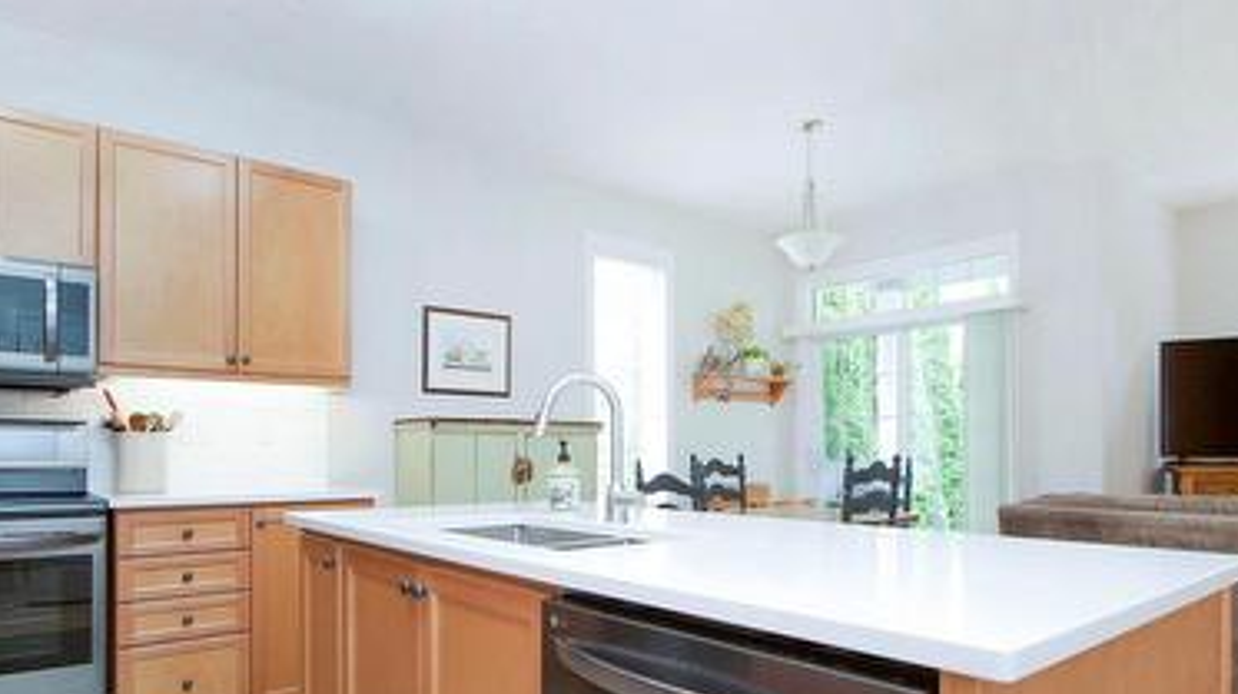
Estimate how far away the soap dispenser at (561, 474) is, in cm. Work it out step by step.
Opposite edges: (563, 439), (563, 510)
Real size ~ 18.9 cm
Size in pixels = 510 - 439 = 71 px
Focal length ~ 780 px
Depth = focal length * real size / size in pixels = 780 * 18.9 / 71 = 207.6 cm
